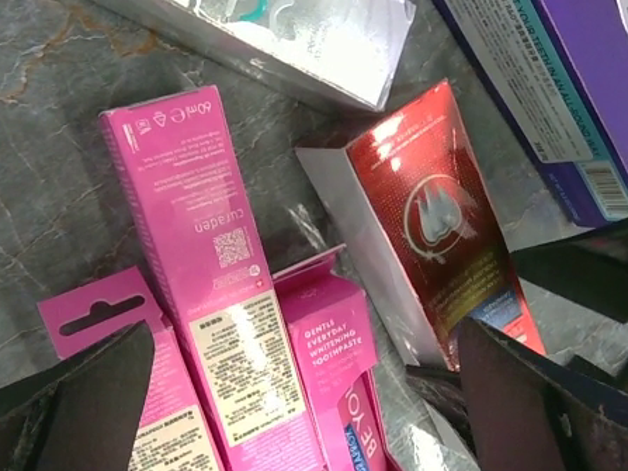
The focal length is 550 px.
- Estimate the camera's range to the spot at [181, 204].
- 7.3 inches
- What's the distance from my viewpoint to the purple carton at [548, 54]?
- 9.9 inches
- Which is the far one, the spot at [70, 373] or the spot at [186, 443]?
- the spot at [186, 443]
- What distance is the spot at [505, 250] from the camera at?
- 10.0 inches
